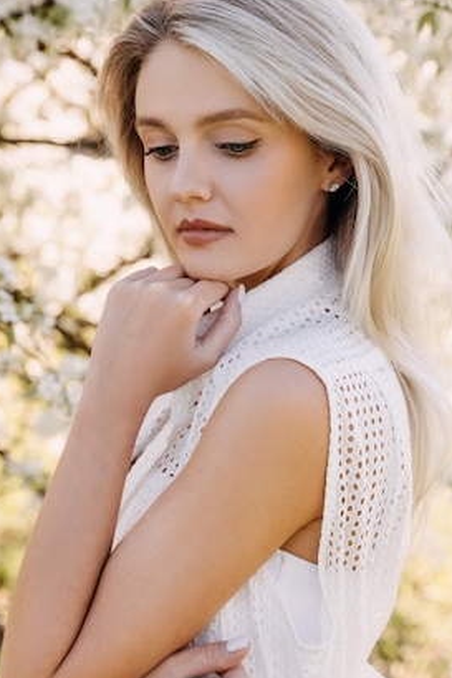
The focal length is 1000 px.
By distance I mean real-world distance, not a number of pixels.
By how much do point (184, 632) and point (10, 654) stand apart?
24cm

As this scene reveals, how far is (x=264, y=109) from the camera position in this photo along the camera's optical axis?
1428 mm

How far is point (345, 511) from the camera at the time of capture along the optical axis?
1373 millimetres

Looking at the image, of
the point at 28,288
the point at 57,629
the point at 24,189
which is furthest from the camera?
the point at 24,189

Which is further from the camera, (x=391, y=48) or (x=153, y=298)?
(x=391, y=48)

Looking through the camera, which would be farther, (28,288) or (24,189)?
(24,189)

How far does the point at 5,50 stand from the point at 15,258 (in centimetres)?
165

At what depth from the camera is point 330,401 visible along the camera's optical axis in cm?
132

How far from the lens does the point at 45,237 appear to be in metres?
4.55

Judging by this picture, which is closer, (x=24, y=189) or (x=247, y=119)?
(x=247, y=119)

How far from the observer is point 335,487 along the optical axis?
1344mm

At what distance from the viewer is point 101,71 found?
5.85 feet

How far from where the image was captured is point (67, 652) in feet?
4.38

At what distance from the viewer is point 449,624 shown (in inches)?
192

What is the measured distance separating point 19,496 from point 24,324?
12.3 ft

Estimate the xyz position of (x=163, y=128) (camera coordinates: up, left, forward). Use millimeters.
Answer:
(321, 96, 1512)

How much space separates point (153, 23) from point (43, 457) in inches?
198

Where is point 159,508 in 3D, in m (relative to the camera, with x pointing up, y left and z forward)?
(-0.22, 0.09, 1.33)

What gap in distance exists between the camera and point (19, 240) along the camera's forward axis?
4.45 m

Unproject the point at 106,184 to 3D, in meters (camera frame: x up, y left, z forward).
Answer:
(0.70, 0.54, 4.47)

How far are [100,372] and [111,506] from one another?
0.20 meters

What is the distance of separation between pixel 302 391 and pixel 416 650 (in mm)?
3686

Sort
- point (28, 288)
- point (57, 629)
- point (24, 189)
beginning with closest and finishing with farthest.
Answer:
point (57, 629), point (28, 288), point (24, 189)
